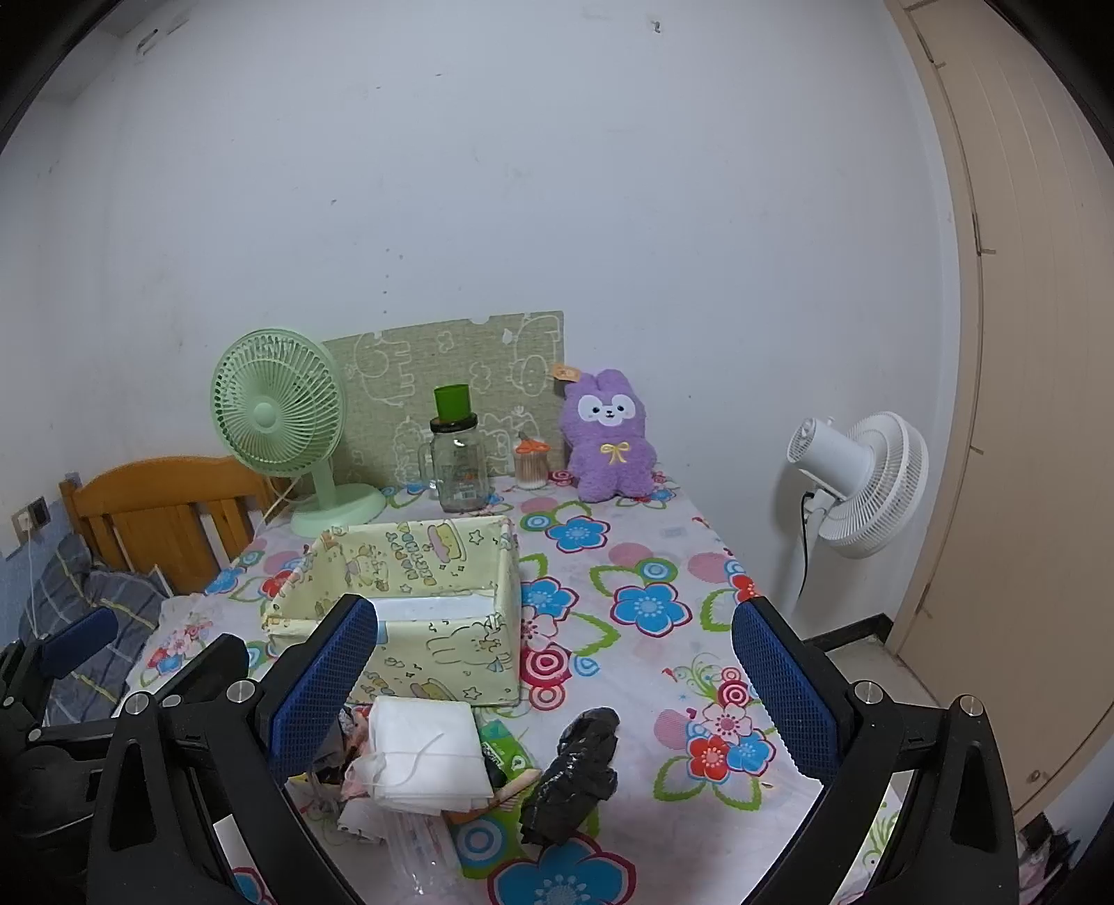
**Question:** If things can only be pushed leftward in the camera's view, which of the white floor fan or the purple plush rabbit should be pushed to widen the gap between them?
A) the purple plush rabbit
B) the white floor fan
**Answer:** A

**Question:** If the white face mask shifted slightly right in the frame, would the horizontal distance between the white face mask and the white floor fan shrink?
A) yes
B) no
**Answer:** A

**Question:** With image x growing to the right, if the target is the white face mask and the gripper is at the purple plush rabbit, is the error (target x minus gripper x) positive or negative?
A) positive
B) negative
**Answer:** B

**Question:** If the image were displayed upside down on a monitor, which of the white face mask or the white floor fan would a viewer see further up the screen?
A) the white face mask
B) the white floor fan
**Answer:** A

